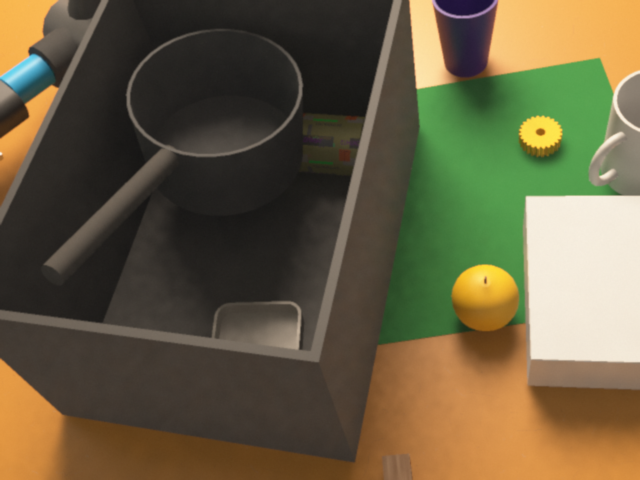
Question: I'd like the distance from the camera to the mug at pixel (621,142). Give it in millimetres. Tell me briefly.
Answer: Its depth is about 820 mm.

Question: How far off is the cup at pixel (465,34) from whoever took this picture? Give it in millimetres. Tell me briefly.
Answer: It's 941 mm away.

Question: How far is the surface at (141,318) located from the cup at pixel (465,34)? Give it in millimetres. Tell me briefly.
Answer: My estimate is 470 mm.

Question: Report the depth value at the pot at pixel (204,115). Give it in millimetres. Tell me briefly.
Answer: I'd say 923 mm.

